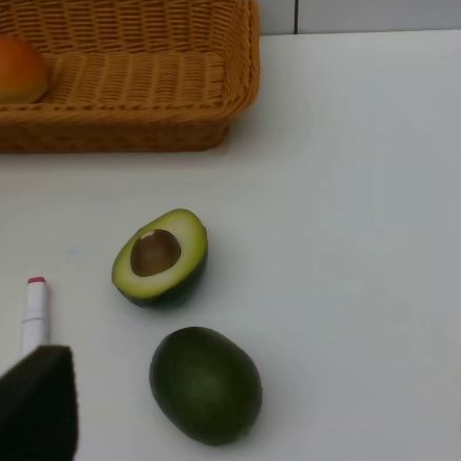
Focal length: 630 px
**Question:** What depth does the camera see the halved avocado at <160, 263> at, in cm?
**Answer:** It's roughly 42.9 cm from the lens.

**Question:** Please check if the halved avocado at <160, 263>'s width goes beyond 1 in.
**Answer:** Yep

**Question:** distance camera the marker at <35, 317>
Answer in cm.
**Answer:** Approximately 43.8 cm.

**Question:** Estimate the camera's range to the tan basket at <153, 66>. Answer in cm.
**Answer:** It's roughly 64.1 cm from the lens.

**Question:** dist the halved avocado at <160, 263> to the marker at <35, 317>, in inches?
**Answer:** Around 3.7 in.

